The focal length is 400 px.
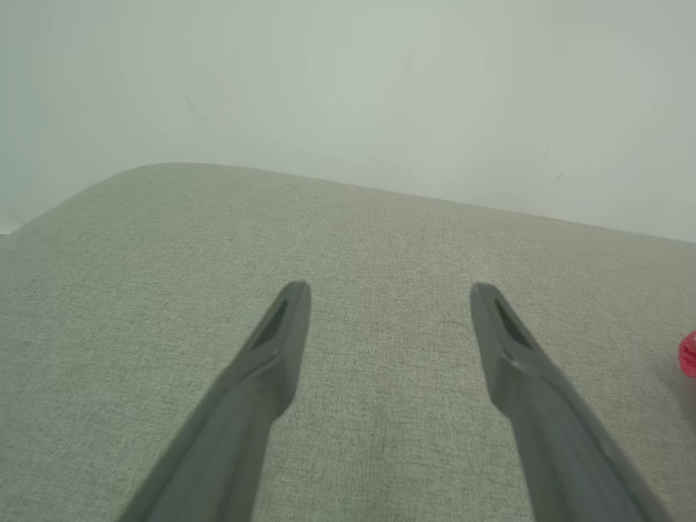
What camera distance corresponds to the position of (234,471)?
2.54 inches

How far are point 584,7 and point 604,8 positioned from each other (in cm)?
2.6

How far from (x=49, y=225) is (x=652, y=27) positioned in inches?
28.86

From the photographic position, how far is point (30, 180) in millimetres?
729

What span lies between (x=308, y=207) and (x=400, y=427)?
251 millimetres

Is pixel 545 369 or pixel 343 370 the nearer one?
pixel 545 369

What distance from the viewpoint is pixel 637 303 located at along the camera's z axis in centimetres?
29.8

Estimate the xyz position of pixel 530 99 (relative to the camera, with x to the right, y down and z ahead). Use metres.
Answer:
(0.264, -0.234, 0.566)

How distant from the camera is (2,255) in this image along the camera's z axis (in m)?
0.311

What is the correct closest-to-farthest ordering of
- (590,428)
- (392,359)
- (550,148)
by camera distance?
(590,428)
(392,359)
(550,148)

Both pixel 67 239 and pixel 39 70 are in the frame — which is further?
pixel 39 70

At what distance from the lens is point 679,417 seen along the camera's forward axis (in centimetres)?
21.0

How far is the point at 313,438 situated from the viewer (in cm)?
19.3

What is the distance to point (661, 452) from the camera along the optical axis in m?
0.193

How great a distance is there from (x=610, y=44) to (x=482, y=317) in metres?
0.614

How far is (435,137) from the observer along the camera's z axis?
0.610m

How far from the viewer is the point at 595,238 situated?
40.1 cm

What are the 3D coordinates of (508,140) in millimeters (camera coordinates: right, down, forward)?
(245, -184, 599)

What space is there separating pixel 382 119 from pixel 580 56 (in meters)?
0.286

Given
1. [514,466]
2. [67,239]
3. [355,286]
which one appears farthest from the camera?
[67,239]

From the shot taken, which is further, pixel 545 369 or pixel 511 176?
pixel 511 176

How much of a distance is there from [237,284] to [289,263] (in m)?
0.042

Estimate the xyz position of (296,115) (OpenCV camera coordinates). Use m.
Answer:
(-0.076, -0.220, 0.619)
